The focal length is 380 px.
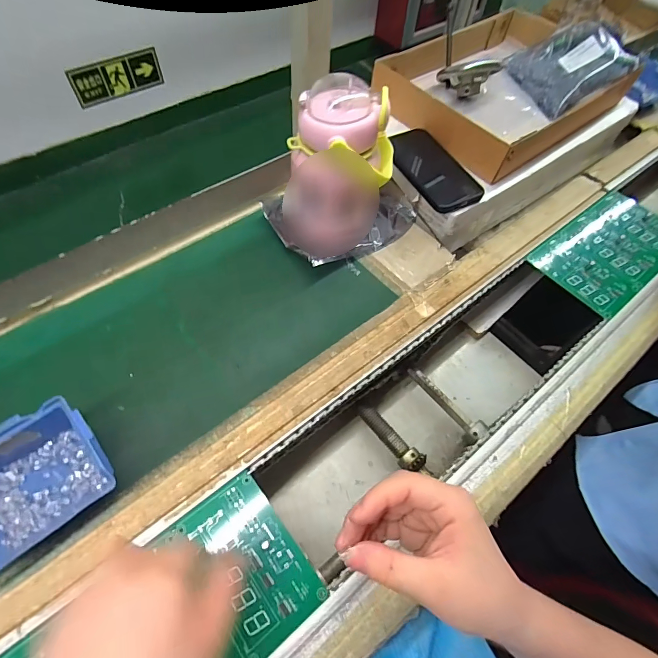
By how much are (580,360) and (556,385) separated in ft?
0.16

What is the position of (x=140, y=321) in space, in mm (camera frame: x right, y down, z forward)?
(-213, -9, 425)

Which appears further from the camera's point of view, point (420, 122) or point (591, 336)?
point (420, 122)

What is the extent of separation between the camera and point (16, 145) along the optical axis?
1991 mm

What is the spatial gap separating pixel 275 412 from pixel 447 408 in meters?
0.23

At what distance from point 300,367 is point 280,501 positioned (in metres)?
0.17

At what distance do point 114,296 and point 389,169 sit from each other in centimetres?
34.8

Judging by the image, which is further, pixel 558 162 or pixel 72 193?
pixel 72 193

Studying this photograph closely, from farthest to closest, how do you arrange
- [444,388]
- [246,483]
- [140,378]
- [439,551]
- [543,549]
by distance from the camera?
[543,549]
[444,388]
[140,378]
[246,483]
[439,551]

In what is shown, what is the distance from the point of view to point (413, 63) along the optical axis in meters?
0.59

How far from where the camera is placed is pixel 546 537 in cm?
58.1

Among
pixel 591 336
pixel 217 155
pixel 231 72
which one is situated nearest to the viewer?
pixel 591 336

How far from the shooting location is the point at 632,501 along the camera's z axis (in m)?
0.52

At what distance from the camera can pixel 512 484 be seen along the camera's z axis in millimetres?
349

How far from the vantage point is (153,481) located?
0.33 m

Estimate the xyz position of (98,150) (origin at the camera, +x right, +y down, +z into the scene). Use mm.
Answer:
(-948, -731, 1553)

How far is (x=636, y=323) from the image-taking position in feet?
1.46

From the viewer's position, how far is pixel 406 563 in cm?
22.3

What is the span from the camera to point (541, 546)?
0.59 metres

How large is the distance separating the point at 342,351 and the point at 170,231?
0.25 m

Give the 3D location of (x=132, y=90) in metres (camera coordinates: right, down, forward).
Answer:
(-0.775, -0.939, 1.497)

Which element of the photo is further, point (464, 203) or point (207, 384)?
point (464, 203)

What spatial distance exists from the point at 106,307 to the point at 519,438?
0.46 metres
